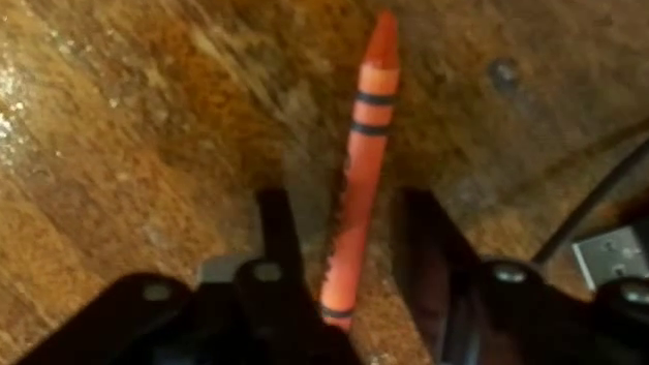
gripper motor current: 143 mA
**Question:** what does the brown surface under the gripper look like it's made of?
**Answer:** Wood, with a shiny finish

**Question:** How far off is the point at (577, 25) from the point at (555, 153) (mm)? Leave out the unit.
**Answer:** 28

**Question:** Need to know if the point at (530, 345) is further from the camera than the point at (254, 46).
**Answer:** no

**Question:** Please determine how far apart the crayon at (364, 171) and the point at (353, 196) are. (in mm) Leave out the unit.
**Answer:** 7

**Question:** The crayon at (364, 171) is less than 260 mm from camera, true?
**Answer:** yes

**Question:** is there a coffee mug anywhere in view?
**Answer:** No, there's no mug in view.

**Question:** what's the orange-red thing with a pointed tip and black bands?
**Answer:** A crayon

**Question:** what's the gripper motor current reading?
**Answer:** The gripper motor current is 143 mA.

